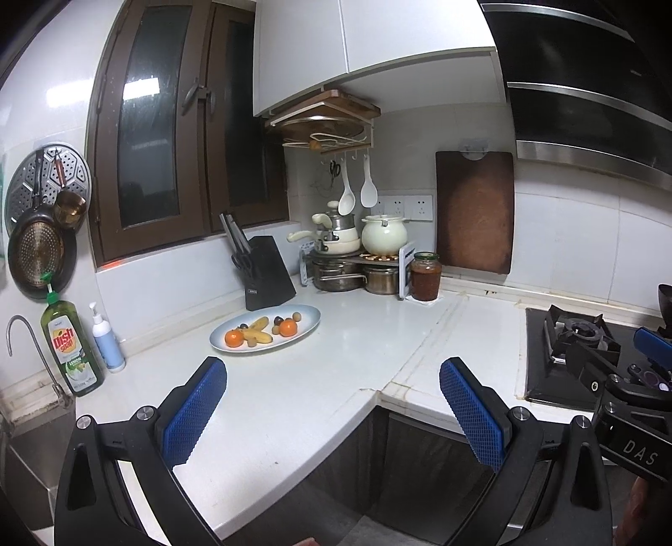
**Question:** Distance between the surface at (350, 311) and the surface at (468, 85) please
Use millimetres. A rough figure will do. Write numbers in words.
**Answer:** Seven hundred sixty-six millimetres.

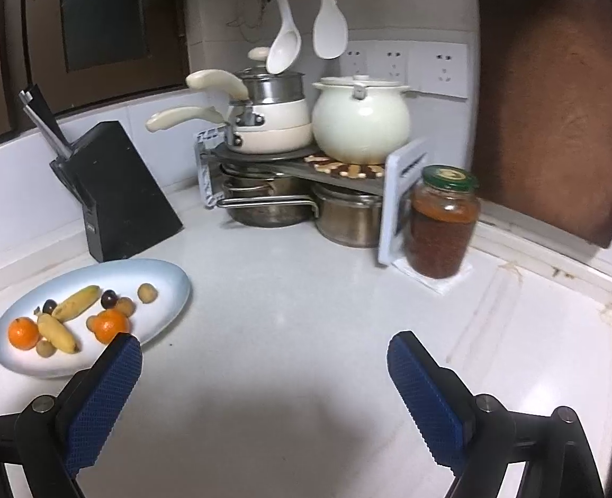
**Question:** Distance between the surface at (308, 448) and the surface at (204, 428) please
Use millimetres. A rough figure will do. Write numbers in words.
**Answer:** Ninety-six millimetres.

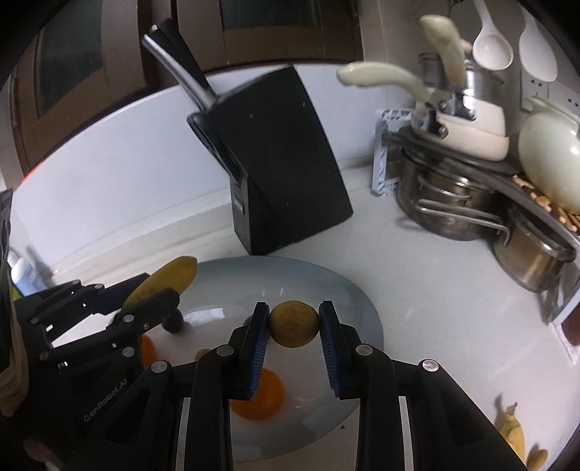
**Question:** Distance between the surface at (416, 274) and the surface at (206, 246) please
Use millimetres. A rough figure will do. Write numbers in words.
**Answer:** Three hundred eight millimetres.

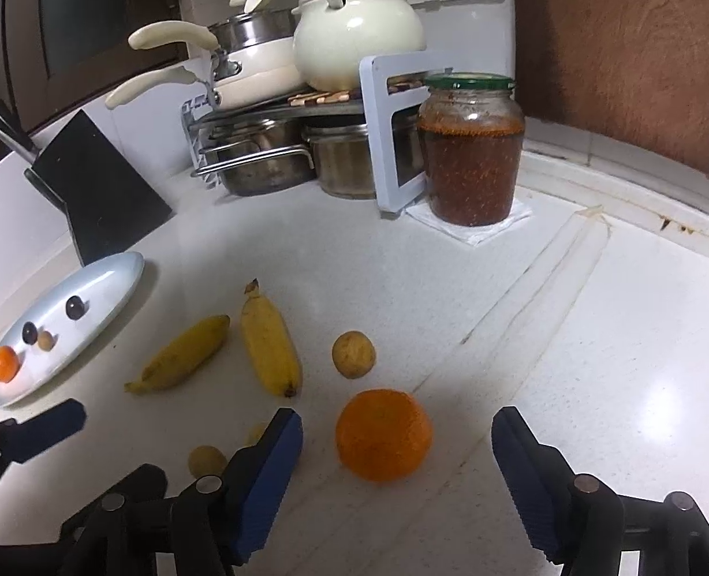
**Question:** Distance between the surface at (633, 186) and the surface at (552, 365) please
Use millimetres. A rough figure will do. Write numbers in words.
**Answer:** Two hundred sixty-one millimetres.

